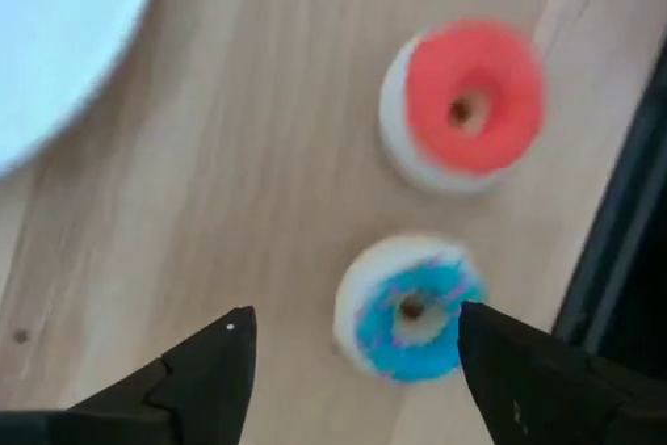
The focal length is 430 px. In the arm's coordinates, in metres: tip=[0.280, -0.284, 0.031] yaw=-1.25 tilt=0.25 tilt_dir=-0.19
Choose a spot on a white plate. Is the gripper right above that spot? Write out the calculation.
White plate: pixel (3, 63)
Going straight down, the gripper lands at: (329, 279)
Offset right in the image ~ -0.097 m
Offset up in the image ~ 0.068 m
Image right, in the arm's axes = (cos(yaw), sin(yaw)) = (cos(-1.25), sin(-1.25)) = (0.315, -0.949)
Image up, in the arm's axes = (-sin(yaw), cos(yaw)) = (0.949, 0.315)
Move = offset right * image right + offset up * image up = -0.097 * (0.315, -0.949) + 0.068 * (0.949, 0.315) = (0.034, 0.113) m
Goal = tip + move = (0.280, -0.284) + (0.034, 0.113) = (0.314, -0.171) m
Distance to move = sqrt(0.034**2 + 0.113**2) = 0.118 m
Lined up (within 0.02 m)? 0.118 >= 0.02, so no
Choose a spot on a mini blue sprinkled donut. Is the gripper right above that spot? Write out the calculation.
Mini blue sprinkled donut: pixel (411, 277)
Going straight down, the gripper lands at: (329, 279)
Offset right in the image ~ 0.024 m
Offset up in the image ~ 0.004 m
Image right, in the arm's axes = (cos(yaw), sin(yaw)) = (cos(-1.25), sin(-1.25)) = (0.315, -0.949)
Image up, in the arm's axes = (-sin(yaw), cos(yaw)) = (0.949, 0.315)
Move = offset right * image right + offset up * image up = 0.024 * (0.315, -0.949) + 0.004 * (0.949, 0.315) = (0.011, -0.022) m
Goal = tip + move = (0.280, -0.284) + (0.011, -0.022) = (0.291, -0.306) m
Distance to move = sqrt(0.011**2 + (-0.022)**2) = 0.025 m
Lined up (within 0.02 m)? 0.025 >= 0.02, so no
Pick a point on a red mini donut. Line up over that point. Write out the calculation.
Red mini donut: pixel (473, 58)
Going straight down, the gripper lands at: (329, 279)
Offset right in the image ~ 0.039 m
Offset up in the image ~ 0.070 m
Image right, in the arm's axes = (cos(yaw), sin(yaw)) = (cos(-1.25), sin(-1.25)) = (0.315, -0.949)
Image up, in the arm's axes = (-sin(yaw), cos(yaw)) = (0.949, 0.315)
Move = offset right * image right + offset up * image up = 0.039 * (0.315, -0.949) + 0.070 * (0.949, 0.315) = (0.079, -0.015) m
Goal = tip + move = (0.280, -0.284) + (0.079, -0.015) = (0.359, -0.299) m
Distance to move = sqrt(0.079**2 + (-0.015)**2) = 0.080 m
Lined up already (within 0.02 m)? 0.080 >= 0.02, so no
